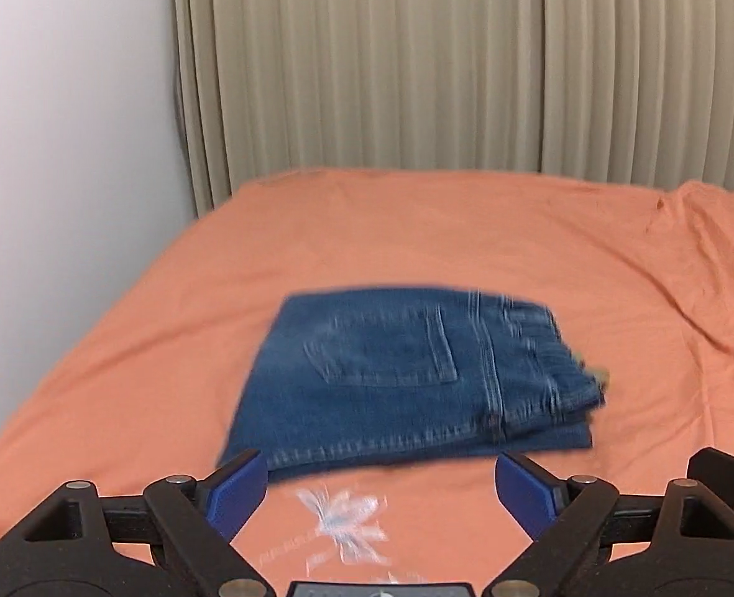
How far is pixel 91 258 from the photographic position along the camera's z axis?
43.77 inches

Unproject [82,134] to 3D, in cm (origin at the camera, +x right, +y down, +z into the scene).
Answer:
(-76.7, -46.7, 104.1)

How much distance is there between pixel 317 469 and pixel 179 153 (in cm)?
155.1

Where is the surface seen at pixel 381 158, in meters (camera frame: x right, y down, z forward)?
(0.048, -0.494, 1.597)

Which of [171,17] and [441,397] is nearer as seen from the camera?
[441,397]

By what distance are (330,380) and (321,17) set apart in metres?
1.457

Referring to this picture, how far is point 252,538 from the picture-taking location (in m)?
0.268

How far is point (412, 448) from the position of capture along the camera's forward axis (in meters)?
0.324

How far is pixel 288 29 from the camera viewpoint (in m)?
1.398

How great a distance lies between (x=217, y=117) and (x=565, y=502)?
167.9cm

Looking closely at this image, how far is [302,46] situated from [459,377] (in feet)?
4.687

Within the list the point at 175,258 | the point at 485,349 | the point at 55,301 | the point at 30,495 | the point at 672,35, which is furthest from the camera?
the point at 672,35

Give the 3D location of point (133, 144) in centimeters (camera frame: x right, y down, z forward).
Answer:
(-73.0, -50.1, 128.4)

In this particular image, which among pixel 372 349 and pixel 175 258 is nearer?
pixel 372 349

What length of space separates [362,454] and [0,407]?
35.79 inches

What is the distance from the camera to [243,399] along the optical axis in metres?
0.362

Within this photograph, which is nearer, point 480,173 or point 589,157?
point 480,173

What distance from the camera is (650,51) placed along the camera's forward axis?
1.354 m

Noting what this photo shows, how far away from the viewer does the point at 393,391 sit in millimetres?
369

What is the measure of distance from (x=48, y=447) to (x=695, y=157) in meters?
2.133

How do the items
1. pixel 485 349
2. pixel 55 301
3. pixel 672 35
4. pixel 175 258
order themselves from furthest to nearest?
pixel 672 35, pixel 55 301, pixel 175 258, pixel 485 349

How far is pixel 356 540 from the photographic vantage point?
0.269 metres

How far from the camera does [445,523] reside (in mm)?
280
